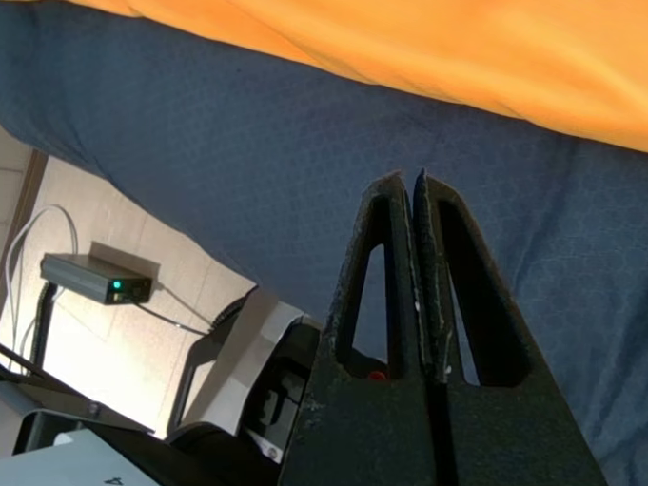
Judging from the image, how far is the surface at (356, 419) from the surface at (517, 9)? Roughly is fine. 21 cm
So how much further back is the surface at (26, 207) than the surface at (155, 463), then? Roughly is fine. 102 cm
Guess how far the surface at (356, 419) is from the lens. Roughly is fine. 8 cm
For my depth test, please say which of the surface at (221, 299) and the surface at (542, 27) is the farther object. the surface at (221, 299)
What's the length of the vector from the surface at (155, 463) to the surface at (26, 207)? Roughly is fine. 119 cm
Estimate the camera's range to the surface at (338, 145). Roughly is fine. 31 cm
